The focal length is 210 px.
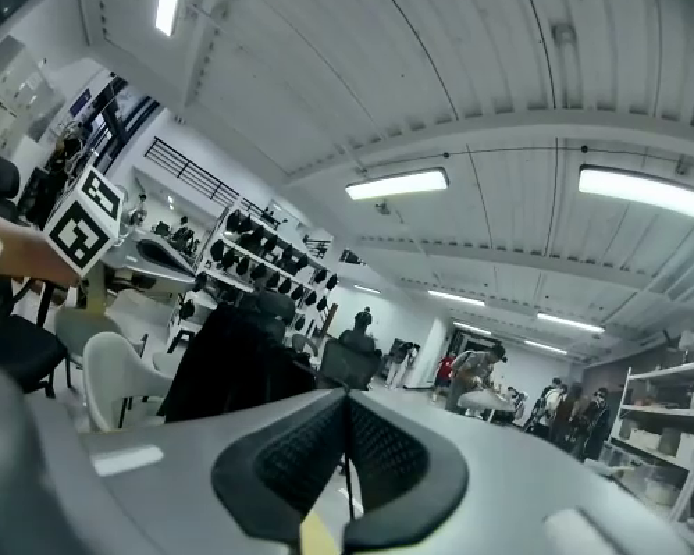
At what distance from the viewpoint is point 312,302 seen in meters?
3.330

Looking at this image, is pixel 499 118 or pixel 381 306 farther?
pixel 381 306

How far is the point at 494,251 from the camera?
2552mm

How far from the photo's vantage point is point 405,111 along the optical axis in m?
1.468

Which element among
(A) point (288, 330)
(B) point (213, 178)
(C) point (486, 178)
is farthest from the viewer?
(B) point (213, 178)

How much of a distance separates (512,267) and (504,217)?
1.115 metres

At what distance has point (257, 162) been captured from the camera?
309.0cm

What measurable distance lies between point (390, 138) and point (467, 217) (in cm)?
134.0

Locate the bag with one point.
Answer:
[234,362]

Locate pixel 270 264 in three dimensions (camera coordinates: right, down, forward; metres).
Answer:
(-1.042, -0.176, 2.763)

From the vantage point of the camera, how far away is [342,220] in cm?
397.5

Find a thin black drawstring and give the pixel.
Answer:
(349, 487)

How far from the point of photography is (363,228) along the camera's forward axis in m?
3.938

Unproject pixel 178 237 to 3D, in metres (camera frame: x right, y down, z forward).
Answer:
(-2.708, -0.673, 2.843)

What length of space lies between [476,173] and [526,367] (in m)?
4.446

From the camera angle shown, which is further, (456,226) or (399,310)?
(399,310)

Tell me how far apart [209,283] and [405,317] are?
3966 millimetres

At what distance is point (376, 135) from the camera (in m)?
1.852

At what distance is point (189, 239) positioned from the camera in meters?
3.238
